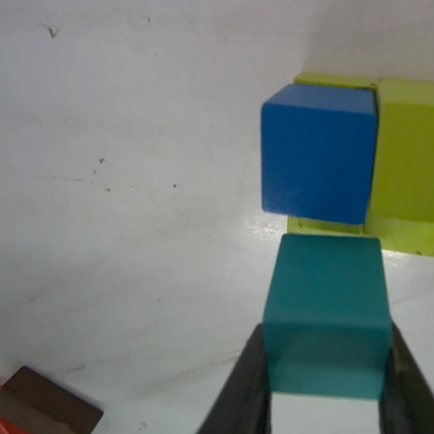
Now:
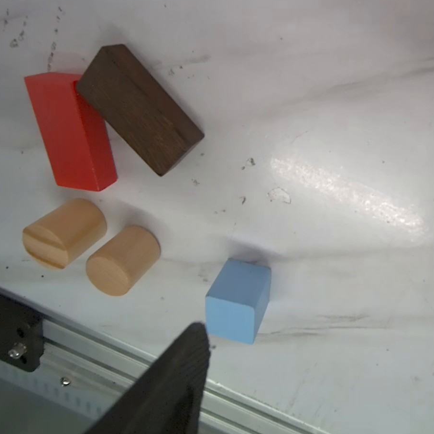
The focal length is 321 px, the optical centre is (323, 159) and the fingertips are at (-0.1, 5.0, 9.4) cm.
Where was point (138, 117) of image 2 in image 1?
[43, 426]
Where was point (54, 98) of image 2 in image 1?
out of view
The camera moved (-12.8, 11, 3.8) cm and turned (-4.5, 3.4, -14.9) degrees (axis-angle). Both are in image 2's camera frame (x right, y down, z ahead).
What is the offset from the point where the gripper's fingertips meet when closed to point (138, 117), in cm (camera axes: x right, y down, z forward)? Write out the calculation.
Same point in image 1: (43, 426)
Lens distortion: small, but non-square pixels can throw off triangulation
Estimated depth ≈ 16.4 cm
Right of the camera ≈ -9.4 cm
Down from the camera ≈ -2.0 cm
From the fingertips = (right, down, depth) − fingertips = (-9.4, -2.0, 16.4) − (-0.1, 5.0, 9.4) = (-9.3, -7.0, 7.0) cm
If I closed now, would that point be between the fingertips? no
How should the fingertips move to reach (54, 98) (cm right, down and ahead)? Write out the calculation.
Same point in image 1: out of view, so can't triangulate
Estimated depth ≈ 16.9 cm
Right of the camera ≈ -14.2 cm
Down from the camera ≈ -3.0 cm
From the fingertips = (right, down, depth) − fingertips = (-14.2, -3.0, 16.9) − (-0.1, 5.0, 9.4) = (-14.1, -8.0, 7.5) cm
If I closed now, would that point be between the fingertips? no
